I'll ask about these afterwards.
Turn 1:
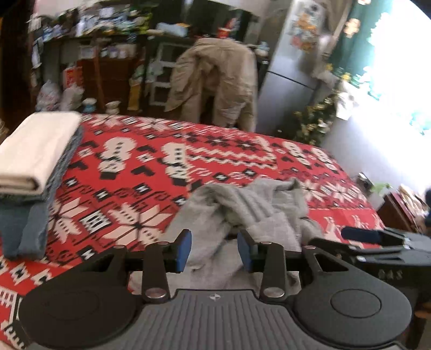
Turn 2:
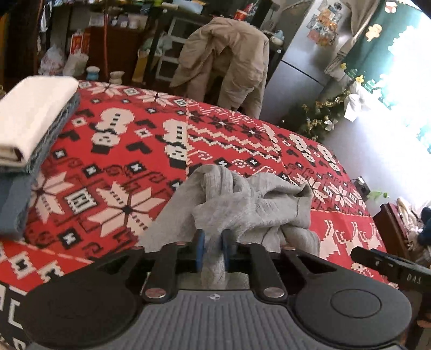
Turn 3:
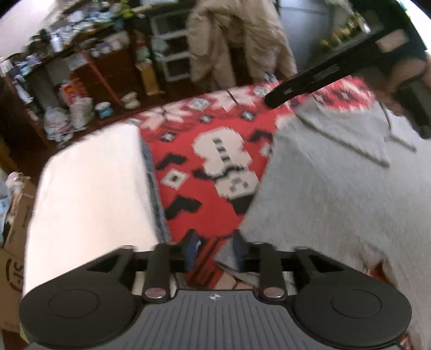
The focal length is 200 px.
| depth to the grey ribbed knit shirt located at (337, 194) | 20 cm |
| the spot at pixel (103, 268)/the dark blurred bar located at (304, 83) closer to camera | the spot at pixel (103, 268) |
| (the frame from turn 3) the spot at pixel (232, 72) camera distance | 102 cm |
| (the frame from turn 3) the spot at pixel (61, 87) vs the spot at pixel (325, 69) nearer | the spot at pixel (325, 69) |
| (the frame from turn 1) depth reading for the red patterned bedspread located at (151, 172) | 35 cm |
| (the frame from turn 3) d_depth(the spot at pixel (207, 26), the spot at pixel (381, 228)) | 57 cm |
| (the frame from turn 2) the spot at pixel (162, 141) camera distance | 34 cm |
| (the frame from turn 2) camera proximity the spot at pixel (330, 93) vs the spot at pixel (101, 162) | the spot at pixel (101, 162) |
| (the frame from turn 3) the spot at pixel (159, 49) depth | 127 cm |
